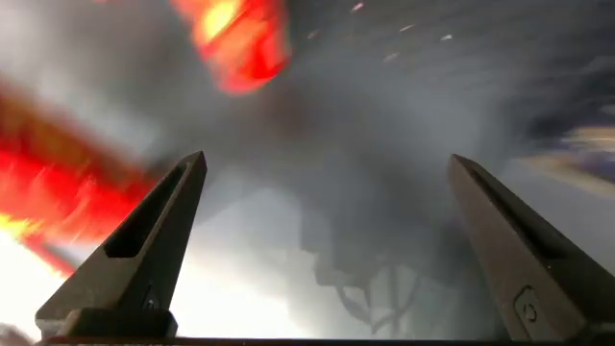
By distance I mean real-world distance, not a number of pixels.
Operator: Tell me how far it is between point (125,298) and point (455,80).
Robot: Roughly 30.9 cm.
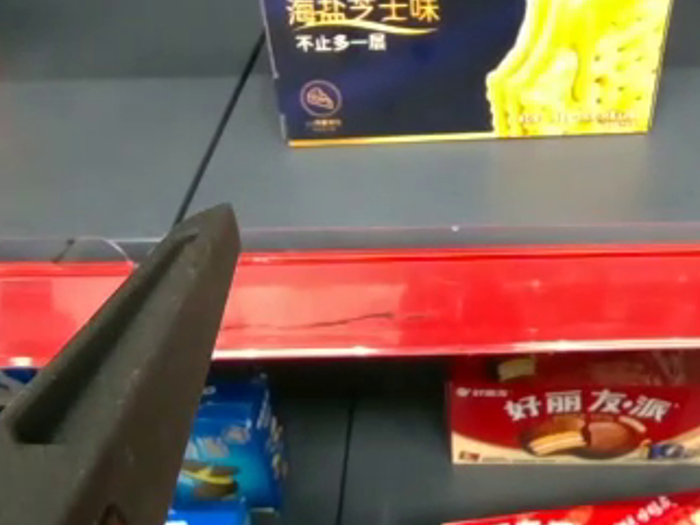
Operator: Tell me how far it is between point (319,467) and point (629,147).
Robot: Roughly 47.3 cm.
